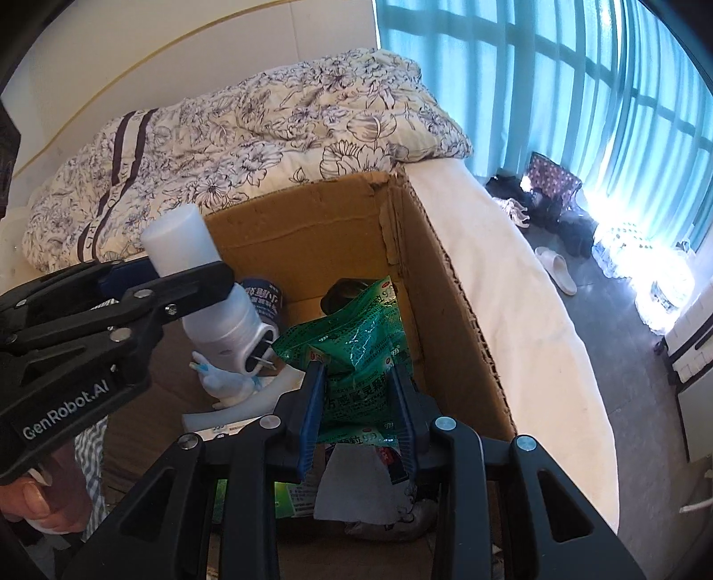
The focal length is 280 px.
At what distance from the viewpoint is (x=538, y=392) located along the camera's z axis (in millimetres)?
228

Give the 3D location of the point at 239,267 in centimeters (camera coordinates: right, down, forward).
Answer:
(-12.9, -3.6, 28.5)

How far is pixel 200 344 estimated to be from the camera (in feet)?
0.417

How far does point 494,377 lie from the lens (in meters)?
0.102

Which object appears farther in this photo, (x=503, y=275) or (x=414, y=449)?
(x=503, y=275)

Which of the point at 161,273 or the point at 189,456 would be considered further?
the point at 161,273

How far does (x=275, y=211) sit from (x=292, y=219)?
0.018 meters

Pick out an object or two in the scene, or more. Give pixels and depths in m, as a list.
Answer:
- green packet [357, 348]: 0.121 m
- blue-labelled can [263, 299]: 0.283 m
- white slipper [557, 268]: 1.044 m

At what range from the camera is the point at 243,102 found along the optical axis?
1.934 ft

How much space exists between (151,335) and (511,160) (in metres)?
1.840

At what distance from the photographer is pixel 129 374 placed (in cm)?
5.4

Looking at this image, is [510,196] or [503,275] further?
[510,196]

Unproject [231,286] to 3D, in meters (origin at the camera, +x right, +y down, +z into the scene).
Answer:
(-0.058, -0.006, 0.120)

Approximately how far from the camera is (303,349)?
4.92 inches

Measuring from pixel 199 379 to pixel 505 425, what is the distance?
24.8 cm

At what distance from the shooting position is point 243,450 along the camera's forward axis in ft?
0.213

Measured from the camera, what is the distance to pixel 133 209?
53.3 cm

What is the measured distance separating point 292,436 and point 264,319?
21.1 cm
